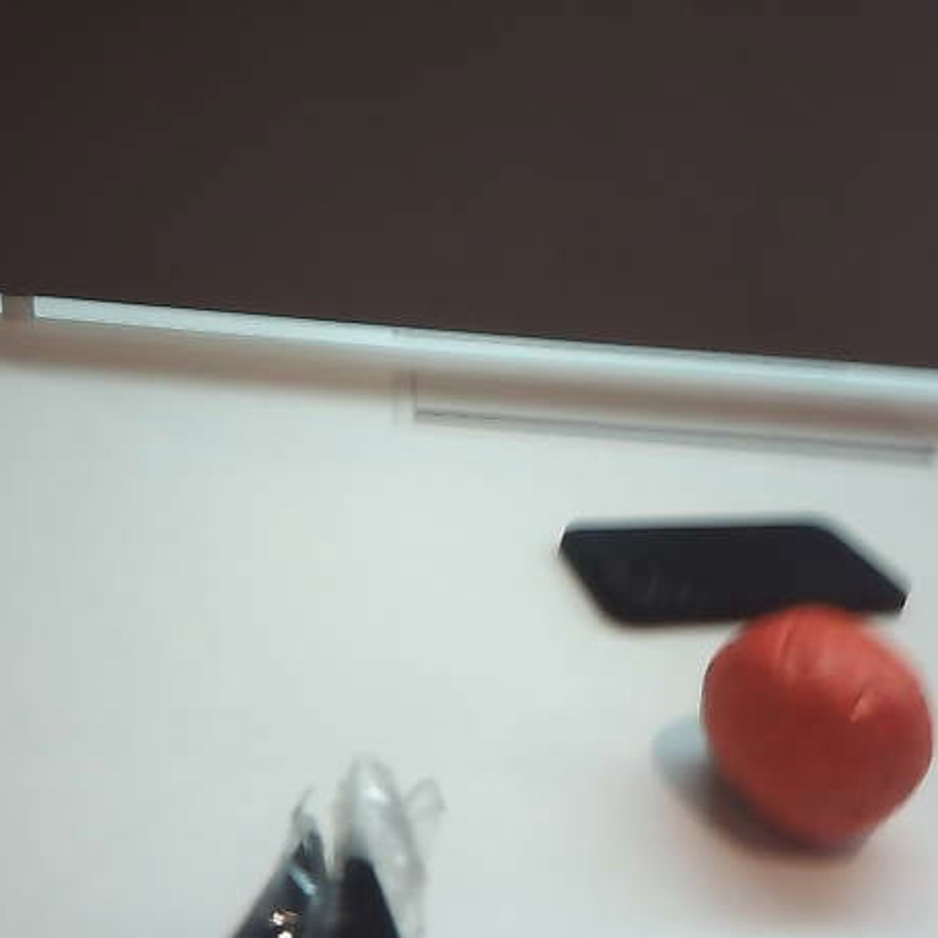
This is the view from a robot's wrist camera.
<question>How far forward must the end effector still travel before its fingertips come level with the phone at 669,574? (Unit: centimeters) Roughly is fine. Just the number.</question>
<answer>32</answer>
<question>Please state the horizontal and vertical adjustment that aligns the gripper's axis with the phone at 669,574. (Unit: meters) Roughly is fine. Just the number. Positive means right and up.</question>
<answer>0.13, -0.18</answer>
